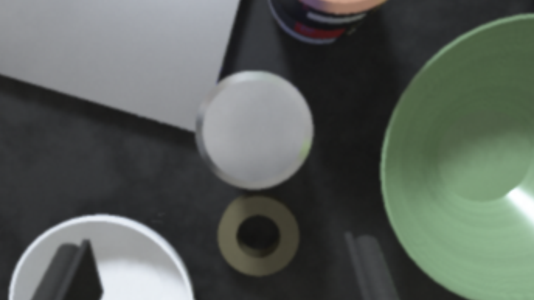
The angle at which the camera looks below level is 85 deg.
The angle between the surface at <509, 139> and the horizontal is 0 deg.
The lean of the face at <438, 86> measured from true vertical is 42 deg.
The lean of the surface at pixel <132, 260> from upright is 89 deg.
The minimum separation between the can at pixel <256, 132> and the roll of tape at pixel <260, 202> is 2.6 cm.
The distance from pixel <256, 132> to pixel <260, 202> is 12.8 cm.
